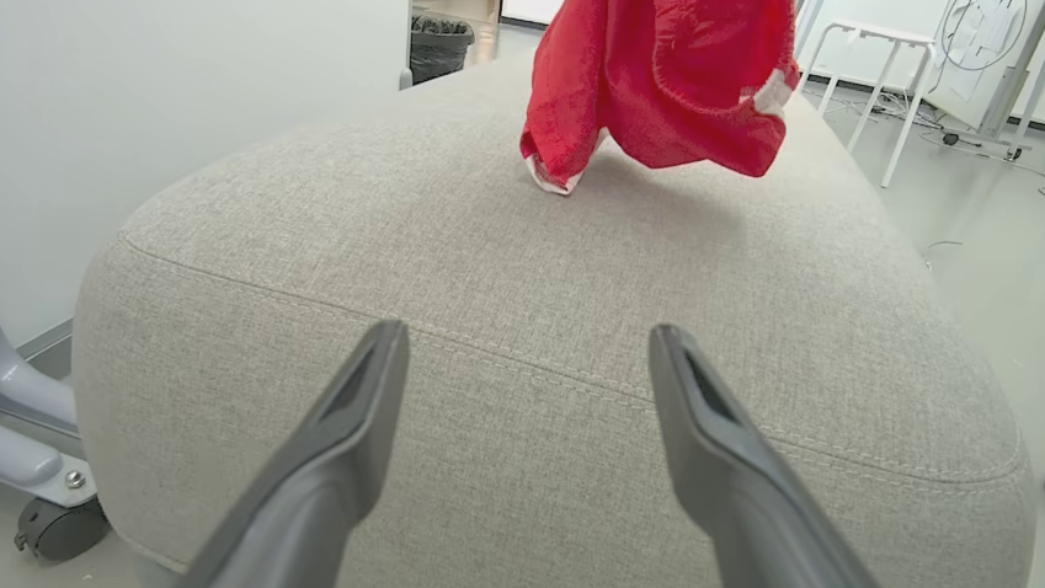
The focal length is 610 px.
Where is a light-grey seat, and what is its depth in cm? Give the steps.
Location: (559, 256)
Opposite edges: (75, 326), (1040, 489)
Span in the image = sqrt((1040 - 75)**2 + (489 - 326)**2) = 979 px
Real span ~ 50.5 cm
Distance from the camera = focal length * real span / span in the image = 610 * 50.5 / 979 = 31.5 cm
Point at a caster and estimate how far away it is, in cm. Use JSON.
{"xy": [63, 530], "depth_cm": 48.9}
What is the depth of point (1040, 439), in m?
0.94
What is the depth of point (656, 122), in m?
0.34
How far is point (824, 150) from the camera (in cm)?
57.1
